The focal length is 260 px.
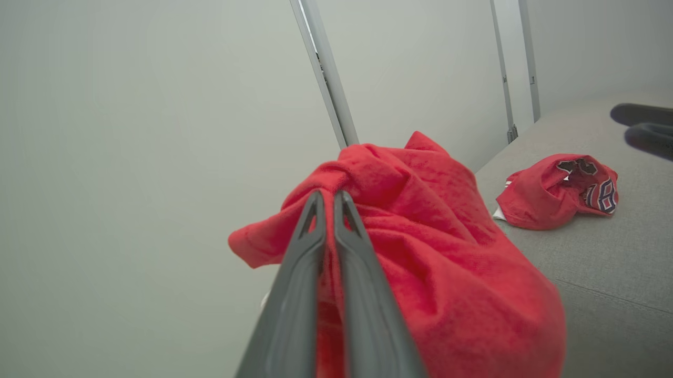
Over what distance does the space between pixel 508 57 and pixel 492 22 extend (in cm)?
18.6

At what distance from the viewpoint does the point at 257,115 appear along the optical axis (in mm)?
611

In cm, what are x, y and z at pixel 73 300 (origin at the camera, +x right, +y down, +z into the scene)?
(-47.6, 21.6, 43.6)

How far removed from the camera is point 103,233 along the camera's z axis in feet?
1.502

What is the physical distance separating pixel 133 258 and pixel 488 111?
1.474m

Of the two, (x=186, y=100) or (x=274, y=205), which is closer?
(x=186, y=100)

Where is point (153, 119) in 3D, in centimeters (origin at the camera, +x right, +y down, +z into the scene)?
(-35.8, -12.0, 49.2)

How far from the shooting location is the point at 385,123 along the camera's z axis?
0.857 meters

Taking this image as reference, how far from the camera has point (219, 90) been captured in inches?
21.94

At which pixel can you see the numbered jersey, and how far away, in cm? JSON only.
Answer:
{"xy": [557, 191], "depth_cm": 40.7}

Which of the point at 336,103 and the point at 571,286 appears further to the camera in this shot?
the point at 336,103

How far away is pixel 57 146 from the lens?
1.353ft

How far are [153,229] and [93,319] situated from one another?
19.3 cm

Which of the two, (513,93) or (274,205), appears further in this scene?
(513,93)

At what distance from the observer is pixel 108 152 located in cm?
45.5

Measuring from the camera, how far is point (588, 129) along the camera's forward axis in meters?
0.697

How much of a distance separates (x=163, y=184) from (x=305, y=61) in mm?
451

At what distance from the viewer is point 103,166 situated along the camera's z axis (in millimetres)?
452
